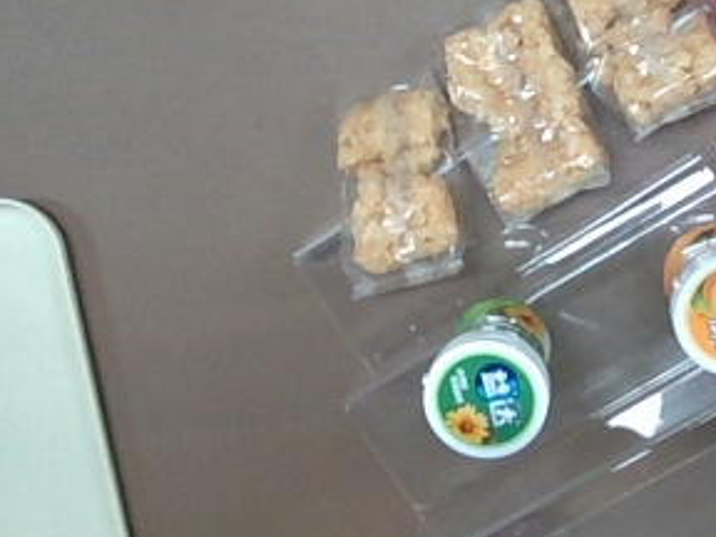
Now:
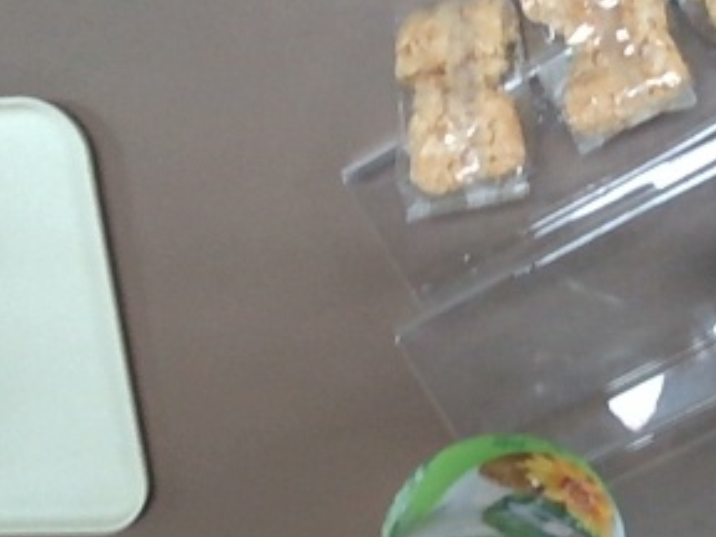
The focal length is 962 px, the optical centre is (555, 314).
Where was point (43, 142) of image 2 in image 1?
[21, 238]
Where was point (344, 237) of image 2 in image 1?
[301, 312]
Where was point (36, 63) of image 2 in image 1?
[11, 166]
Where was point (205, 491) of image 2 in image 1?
out of view
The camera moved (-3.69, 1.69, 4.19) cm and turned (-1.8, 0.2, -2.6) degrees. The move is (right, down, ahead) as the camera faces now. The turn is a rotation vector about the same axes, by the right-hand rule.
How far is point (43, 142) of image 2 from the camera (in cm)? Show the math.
Match in image 1: (21, 238)
Lens distortion: small
With the camera's turn undone = (21, 238) rotated by (1.8, -0.2, 2.6) degrees = (19, 183)
Parallax in y = 183 − 142 = 41 px
Pixels from centre = 183 − 314 = -131 px
Depth = (focal length × move down − pixels from centre × move ahead) ÷ parallax = (962 × 1.69 − (-131) × 4.19) ÷ 41 = (1625.78 − (-548.89)) ÷ 41 = 2174.67 ÷ 41 = 53.0 cm
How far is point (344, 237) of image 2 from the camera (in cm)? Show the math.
Match in image 1: (301, 312)
Lens distortion: small
With the camera's turn undone = (301, 312) rotated by (1.8, -0.2, 2.6) degrees = (298, 270)
Parallax in x = 298 − 344 = -46 px
Pixels from centre = 298 − 555 = -257 px
Depth = (focal length × move right − pixels from centre × move ahead) ÷ parallax = (962 × (-3.69) − (-257) × 4.19) ÷ (-46) = (-3549.78 − (-1076.83)) ÷ (-46) = -2472.95 ÷ (-46) = 53.8 cm
